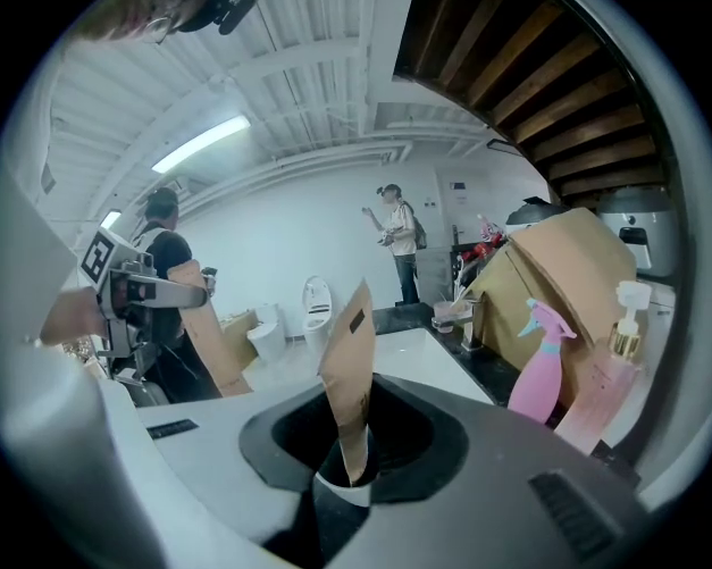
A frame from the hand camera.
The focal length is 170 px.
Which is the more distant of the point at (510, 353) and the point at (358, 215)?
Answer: point at (358, 215)
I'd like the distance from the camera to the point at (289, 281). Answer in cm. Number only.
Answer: 247
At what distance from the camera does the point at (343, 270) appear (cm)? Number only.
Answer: 247
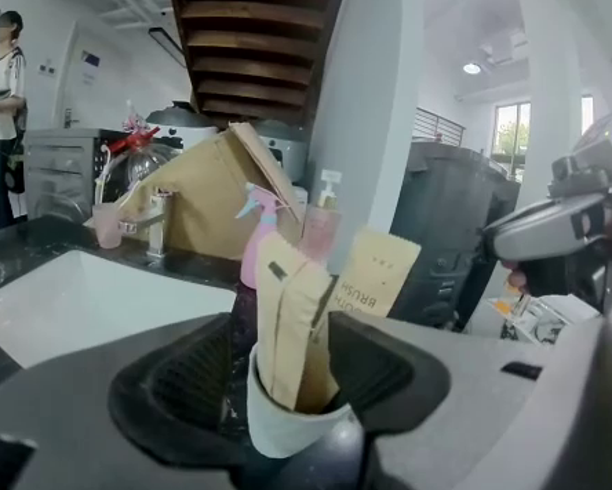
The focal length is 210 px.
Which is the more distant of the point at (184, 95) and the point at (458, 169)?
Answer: point at (184, 95)
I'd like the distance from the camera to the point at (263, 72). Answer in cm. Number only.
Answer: 159
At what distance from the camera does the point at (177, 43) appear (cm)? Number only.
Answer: 171
